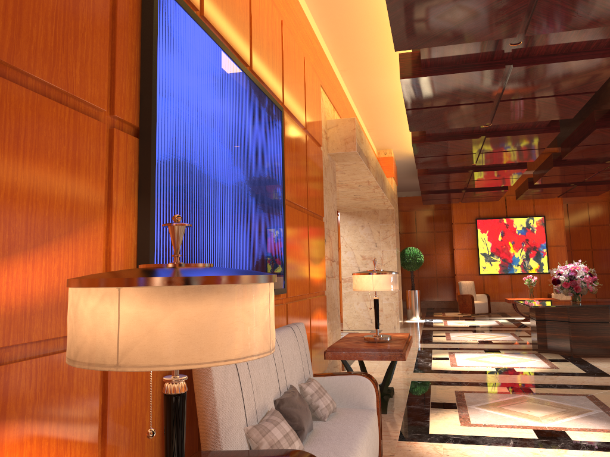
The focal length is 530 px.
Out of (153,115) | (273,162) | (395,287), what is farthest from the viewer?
(395,287)

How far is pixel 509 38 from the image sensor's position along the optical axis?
4.84 meters

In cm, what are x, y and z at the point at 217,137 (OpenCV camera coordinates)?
(-47, -38, 285)

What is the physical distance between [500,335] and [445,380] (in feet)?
15.6

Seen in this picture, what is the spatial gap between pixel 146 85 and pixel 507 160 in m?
8.81

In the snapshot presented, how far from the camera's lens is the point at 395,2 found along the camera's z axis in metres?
3.96

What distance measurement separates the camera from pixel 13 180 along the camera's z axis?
151 cm

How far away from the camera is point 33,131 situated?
160cm

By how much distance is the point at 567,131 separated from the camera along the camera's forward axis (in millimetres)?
11191

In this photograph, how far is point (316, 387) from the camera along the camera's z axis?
128 inches

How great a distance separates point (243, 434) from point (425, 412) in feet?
9.80

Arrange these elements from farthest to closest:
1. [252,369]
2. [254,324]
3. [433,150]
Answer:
[433,150]
[252,369]
[254,324]

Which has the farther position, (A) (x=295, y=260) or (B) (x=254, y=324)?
(A) (x=295, y=260)

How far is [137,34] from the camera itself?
7.24 ft

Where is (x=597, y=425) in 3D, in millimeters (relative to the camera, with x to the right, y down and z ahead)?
(2371, 1770, 4275)

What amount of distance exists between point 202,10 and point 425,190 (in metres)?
11.6

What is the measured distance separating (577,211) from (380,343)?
602 inches

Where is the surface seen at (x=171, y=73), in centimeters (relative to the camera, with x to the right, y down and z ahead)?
(-60, -60, 238)

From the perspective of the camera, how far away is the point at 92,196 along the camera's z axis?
186 centimetres

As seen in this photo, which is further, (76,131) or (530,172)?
(530,172)

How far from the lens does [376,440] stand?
3251 millimetres

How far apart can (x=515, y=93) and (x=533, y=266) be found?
436 inches

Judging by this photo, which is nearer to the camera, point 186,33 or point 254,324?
point 254,324
